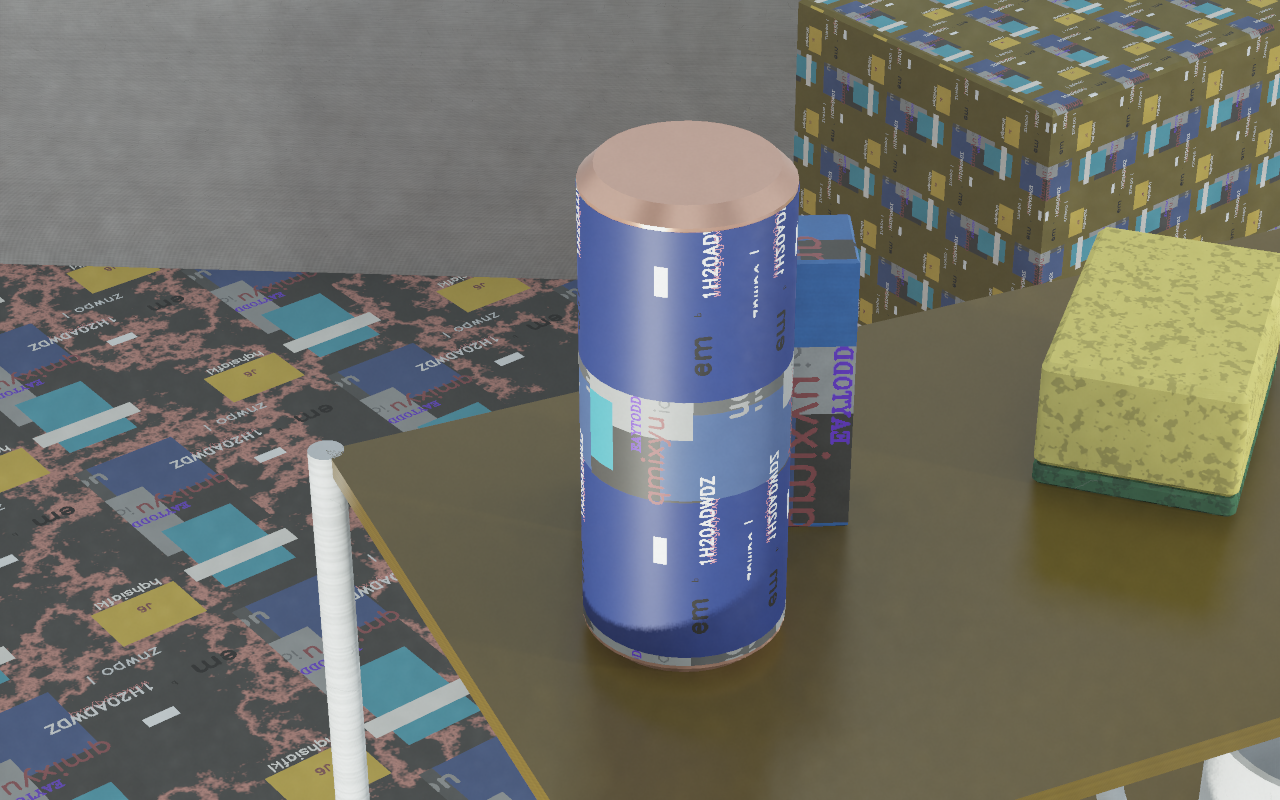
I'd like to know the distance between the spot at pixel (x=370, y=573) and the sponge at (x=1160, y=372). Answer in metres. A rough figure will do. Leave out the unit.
2.4
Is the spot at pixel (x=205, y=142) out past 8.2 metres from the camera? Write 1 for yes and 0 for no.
0
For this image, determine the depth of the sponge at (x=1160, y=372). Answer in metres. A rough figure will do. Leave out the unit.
0.7
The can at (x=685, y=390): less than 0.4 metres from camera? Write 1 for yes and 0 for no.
0
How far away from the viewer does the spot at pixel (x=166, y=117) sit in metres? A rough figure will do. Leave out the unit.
3.6
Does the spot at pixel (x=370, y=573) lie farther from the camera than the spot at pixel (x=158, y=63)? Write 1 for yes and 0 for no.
0
